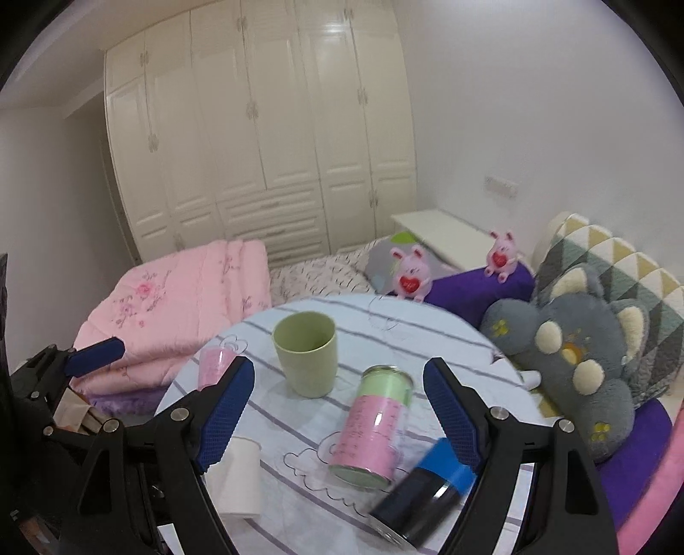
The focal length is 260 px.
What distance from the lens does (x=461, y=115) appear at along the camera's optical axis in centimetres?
117.1

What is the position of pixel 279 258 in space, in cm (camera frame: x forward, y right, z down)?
(206.9, -46.1, -27.1)

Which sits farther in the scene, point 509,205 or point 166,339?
point 509,205

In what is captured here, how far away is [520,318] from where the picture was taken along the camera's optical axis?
0.657 m

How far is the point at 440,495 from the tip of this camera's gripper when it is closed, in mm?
165

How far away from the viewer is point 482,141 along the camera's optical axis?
110.5 centimetres

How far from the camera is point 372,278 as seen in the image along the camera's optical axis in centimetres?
133.7

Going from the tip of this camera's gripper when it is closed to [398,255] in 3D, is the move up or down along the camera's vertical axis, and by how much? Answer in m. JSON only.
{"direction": "up", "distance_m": 0.139}

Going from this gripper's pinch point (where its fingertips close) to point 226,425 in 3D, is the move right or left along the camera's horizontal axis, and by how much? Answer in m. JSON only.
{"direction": "left", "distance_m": 0.042}

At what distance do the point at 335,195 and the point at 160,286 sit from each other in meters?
1.397

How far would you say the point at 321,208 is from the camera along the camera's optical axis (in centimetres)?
195.1

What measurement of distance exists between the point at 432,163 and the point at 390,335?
171.4cm

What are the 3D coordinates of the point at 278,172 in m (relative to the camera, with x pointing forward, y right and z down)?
(1.737, -0.429, -0.873)

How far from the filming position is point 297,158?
171.6cm

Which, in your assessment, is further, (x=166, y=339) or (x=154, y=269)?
(x=154, y=269)

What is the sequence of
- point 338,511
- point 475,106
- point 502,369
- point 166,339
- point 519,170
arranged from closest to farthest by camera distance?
point 338,511 < point 502,369 < point 166,339 < point 519,170 < point 475,106

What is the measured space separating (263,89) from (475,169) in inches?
59.08

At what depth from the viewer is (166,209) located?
165.5 cm

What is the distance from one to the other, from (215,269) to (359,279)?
744 mm

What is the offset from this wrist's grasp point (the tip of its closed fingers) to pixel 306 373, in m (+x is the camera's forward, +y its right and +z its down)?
(0.176, -0.038, 0.061)

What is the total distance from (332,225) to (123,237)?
296.2 centimetres

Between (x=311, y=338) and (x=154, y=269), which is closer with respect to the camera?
(x=311, y=338)

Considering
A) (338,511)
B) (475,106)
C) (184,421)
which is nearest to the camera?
(184,421)

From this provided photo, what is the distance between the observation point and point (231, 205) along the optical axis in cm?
177.9

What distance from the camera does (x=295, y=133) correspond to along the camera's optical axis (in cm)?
161.8

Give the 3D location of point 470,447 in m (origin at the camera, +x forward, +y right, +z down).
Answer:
(0.066, 0.043, 0.050)

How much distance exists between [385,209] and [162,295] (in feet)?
5.697
